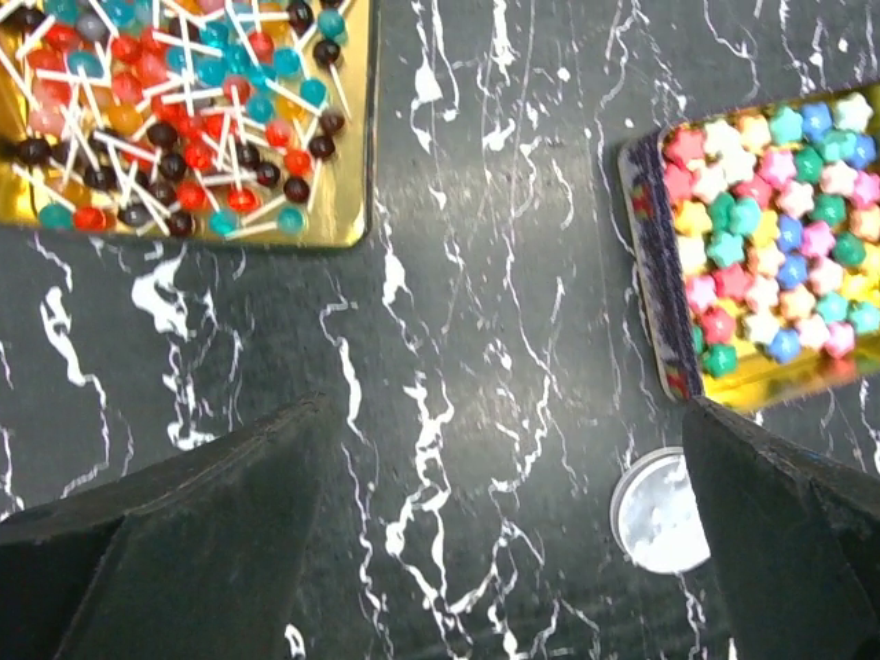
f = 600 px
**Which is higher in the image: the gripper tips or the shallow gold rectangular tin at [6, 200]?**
The shallow gold rectangular tin at [6, 200].

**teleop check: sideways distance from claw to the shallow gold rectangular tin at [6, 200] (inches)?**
9.5 inches left.

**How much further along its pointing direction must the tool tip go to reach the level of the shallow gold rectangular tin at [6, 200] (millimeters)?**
146 millimeters.

